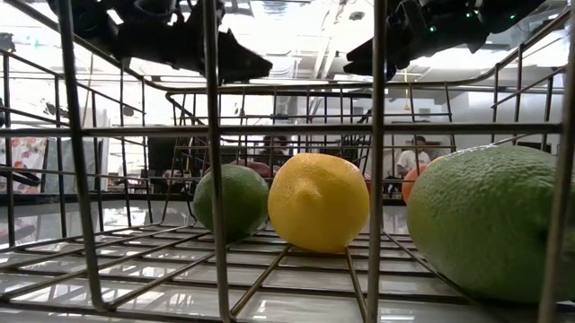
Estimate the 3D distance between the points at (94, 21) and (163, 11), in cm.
9.1
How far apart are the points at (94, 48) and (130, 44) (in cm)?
6.1
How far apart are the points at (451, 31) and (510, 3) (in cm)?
7.9
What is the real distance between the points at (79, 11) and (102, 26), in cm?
2.9
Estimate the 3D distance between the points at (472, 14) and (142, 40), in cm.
48.4
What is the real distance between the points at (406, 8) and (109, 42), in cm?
41.1
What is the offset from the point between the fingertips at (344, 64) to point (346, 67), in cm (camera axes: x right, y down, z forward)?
0.8, -0.2, 2.5
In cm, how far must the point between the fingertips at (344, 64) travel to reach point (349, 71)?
2.8
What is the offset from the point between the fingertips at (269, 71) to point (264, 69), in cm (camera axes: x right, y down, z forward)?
-0.5, 0.7, -3.0
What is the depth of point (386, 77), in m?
0.534
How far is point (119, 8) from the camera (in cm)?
39.8
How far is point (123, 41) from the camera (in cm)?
39.8
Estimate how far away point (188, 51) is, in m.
0.409
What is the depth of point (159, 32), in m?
0.401
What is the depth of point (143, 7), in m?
0.410
